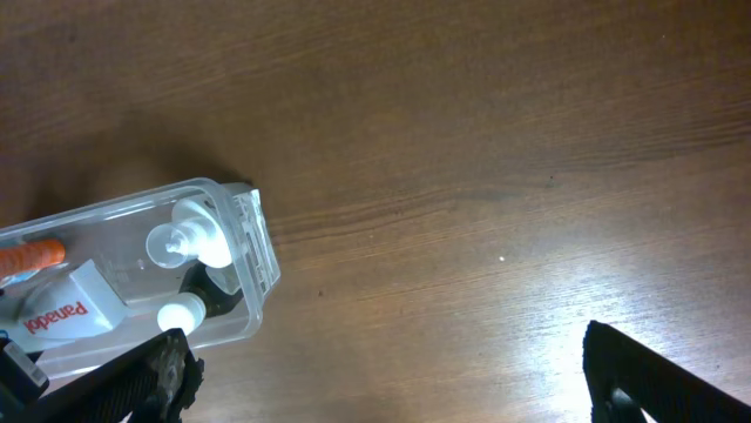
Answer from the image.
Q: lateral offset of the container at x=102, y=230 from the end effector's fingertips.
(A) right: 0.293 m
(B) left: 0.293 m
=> (B)
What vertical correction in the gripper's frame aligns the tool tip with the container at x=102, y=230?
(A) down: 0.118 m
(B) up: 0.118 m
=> (A)
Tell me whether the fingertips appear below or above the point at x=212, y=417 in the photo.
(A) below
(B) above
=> (B)
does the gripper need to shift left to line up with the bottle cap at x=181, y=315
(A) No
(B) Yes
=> (B)
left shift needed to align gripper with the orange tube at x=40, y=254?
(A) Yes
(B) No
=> (A)
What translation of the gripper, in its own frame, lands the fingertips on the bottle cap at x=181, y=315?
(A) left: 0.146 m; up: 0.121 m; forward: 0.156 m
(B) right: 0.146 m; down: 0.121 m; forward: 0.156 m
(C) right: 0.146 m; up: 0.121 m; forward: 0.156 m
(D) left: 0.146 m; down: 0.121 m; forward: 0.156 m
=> (D)
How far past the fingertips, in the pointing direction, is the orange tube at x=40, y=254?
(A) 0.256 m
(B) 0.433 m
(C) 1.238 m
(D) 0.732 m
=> (A)
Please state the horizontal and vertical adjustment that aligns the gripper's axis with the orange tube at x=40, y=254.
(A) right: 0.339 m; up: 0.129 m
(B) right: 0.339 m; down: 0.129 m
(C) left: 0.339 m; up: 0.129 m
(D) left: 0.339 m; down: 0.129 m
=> (D)
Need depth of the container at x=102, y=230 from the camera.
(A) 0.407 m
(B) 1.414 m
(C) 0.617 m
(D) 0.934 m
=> (A)
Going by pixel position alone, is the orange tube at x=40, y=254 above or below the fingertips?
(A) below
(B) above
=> (B)
